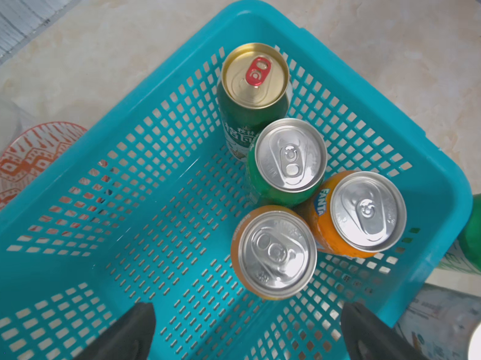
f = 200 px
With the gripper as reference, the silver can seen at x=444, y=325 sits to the right.
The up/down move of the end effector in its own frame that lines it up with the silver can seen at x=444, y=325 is three centimetres down.
